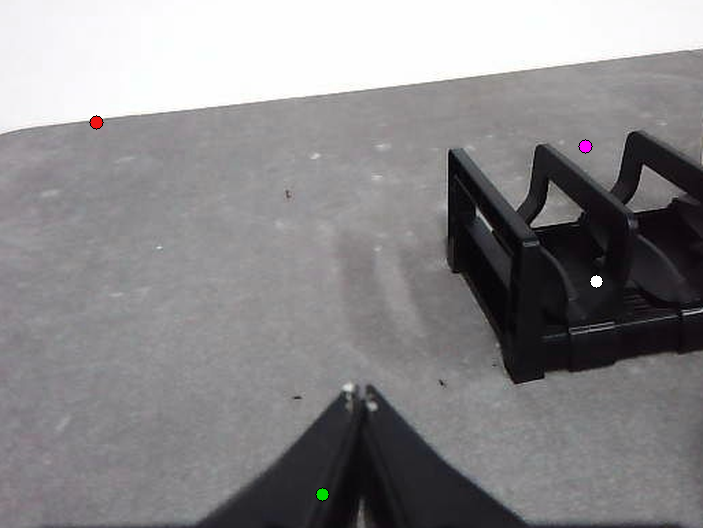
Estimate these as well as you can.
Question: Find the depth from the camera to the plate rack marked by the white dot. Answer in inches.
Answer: 11.9 inches.

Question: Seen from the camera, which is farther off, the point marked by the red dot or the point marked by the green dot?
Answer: The point marked by the red dot.

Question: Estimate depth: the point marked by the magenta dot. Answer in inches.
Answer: 21.5 inches.

